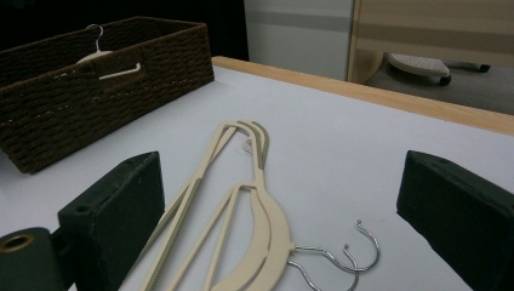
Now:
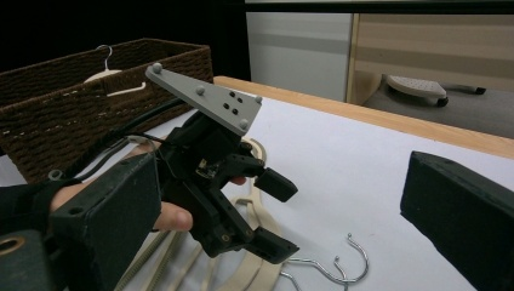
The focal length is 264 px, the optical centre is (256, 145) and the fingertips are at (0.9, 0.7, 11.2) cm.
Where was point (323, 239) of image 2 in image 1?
[331, 226]
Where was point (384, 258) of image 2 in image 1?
[395, 245]
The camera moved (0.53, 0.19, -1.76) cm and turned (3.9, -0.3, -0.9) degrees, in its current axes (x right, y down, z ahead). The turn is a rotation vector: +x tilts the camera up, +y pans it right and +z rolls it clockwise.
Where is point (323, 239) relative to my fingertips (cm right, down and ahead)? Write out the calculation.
In image 1: (331, 226)
Lens distortion: small
With the camera's turn undone = (331, 226) rotated by (-3.9, 0.3, 0.9) degrees = (333, 247)
Disparity in x = 333 − 323 = 10 px
Pixels from centre = 333 − 256 = 77 px
Depth = (focal length × move right − pixels from centre × move ahead) ÷ disparity = (264 × 0.53 − 77 × (-1.76)) ÷ 10 = (139.92 − (-135.52)) ÷ 10 = 275.44 ÷ 10 = 27.5 cm
Right of the camera = (x − centre x) × depth ÷ focal length = (323 − 256) × 27.5 ÷ 264 = 7.0 cm
Down from the camera = (y − centre y) × depth ÷ focal length = (239 − 145) × 27.5 ÷ 264 = 9.8 cm
Offset = (right, down, depth) − fingertips = (7.0, 9.8, 27.5) − (0.9, 0.7, 11.2) = (6.1, 9.1, 16.3) cm
Between the fingers? no
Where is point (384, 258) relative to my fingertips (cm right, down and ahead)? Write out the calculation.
In image 1: (395, 245)
Lens distortion: small
With the camera's turn undone = (395, 245) rotated by (-3.9, 0.3, 0.9) degrees = (399, 269)
Disparity in x = 399 − 384 = 15 px
Pixels from centre = 399 − 256 = 143 px
Depth = (focal length × move right − pixels from centre × move ahead) ÷ disparity = (264 × 0.53 − 143 × (-1.76)) ÷ 15 = (139.92 − (-251.68)) ÷ 15 = 391.6 ÷ 15 = 26.1 cm
Right of the camera ≈ 12.8 cm
Down from the camera ≈ 11.3 cm
Offset = (right, down, depth) − fingertips = (12.8, 11.3, 26.1) − (0.9, 0.7, 11.2) = (11.9, 10.6, 14.9) cm
Between the fingers? no
